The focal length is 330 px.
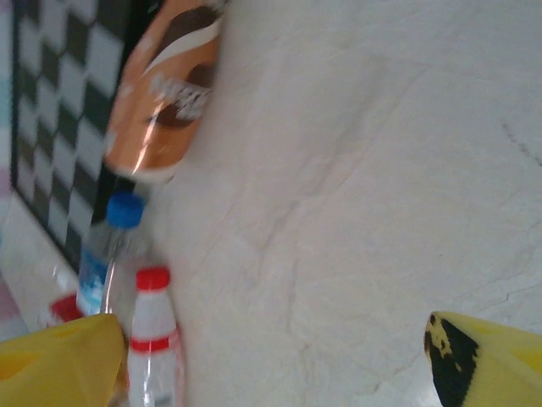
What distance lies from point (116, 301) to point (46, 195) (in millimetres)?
149

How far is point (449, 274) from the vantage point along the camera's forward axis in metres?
0.18

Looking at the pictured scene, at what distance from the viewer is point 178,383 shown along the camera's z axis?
33.0 centimetres

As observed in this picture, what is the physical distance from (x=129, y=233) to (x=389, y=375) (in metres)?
0.25

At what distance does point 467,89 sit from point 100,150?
0.891 feet

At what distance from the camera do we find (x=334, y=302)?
0.23 metres

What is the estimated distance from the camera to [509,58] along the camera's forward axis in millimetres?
146

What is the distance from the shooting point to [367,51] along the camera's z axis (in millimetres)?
180

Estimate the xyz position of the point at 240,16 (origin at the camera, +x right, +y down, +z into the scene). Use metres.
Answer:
(-0.017, -0.126, 0.221)

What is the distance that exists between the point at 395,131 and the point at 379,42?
47mm

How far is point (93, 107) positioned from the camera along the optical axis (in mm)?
276

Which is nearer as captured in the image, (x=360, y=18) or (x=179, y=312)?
(x=360, y=18)

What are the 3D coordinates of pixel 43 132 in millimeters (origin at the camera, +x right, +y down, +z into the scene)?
(-231, -74, 340)

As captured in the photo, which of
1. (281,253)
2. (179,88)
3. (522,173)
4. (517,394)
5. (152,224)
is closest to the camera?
(517,394)

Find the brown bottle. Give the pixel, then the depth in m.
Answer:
(165,102), 0.213 m

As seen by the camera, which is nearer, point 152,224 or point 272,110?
point 272,110

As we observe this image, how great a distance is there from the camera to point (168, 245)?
324 millimetres

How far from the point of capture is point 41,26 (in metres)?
0.29
